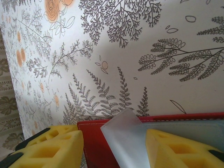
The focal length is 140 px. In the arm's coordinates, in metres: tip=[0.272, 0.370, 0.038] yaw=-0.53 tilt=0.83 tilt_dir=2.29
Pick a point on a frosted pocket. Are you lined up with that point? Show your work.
Frosted pocket: pixel (122, 129)
Where the gripper would land if lowered vertically: (133, 125)
Error right in the image ≈ -0.010 m
Error up in the image ≈ -0.007 m
Image right, in the arm's axes = (cos(yaw), sin(yaw)) = (cos(-0.53), sin(-0.53)) = (0.863, -0.506)
Image up, in the arm's axes = (-sin(yaw), cos(yaw)) = (0.506, 0.863)
Move = error right × image right + error up × image up = -0.010 × (0.863, -0.506) + (-0.007) × (0.506, 0.863) = (-0.012, -0.001) m
Goal = tip + move = (0.272, 0.370) + (-0.012, -0.001) = (0.260, 0.369) m
Length of the move = √((-0.012)² + (-0.001)²) = 0.012 m
Lined up (within 0.02 m)? 0.012 < 0.02, so yes
